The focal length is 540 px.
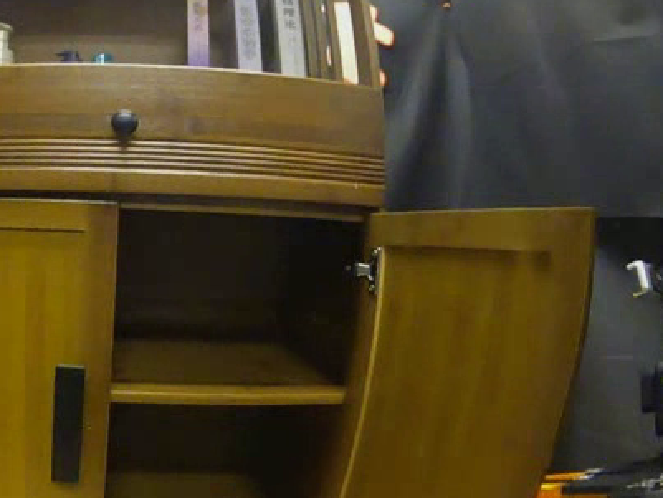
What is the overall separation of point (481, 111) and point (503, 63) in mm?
150

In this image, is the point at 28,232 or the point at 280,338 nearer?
the point at 28,232

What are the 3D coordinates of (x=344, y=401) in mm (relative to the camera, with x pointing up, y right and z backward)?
(-186, 23, -572)

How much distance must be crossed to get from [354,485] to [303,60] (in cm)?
63.1

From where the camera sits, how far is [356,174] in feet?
1.84

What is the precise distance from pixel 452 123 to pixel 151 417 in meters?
1.02

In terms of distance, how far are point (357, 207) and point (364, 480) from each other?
32.1 cm

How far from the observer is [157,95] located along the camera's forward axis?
0.49 m

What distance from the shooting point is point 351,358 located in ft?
1.89

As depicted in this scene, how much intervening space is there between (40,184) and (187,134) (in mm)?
155

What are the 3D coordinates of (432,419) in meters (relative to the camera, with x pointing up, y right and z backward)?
(-0.163, 0.101, -0.450)

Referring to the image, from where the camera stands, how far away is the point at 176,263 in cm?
83.7

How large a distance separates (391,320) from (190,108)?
305 millimetres

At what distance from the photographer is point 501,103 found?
119.9 centimetres

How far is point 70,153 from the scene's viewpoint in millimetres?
451

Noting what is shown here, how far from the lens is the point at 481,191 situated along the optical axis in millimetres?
1249

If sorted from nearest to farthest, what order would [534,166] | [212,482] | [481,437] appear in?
[481,437] → [212,482] → [534,166]

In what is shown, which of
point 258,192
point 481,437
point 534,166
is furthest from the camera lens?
point 534,166

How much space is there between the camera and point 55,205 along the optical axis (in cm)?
44.4

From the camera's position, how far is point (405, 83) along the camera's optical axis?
1.21 m

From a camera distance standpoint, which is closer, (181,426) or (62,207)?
(62,207)

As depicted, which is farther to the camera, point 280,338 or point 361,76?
point 280,338

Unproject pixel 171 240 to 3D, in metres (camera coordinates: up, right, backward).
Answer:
(0.016, -0.260, -0.833)
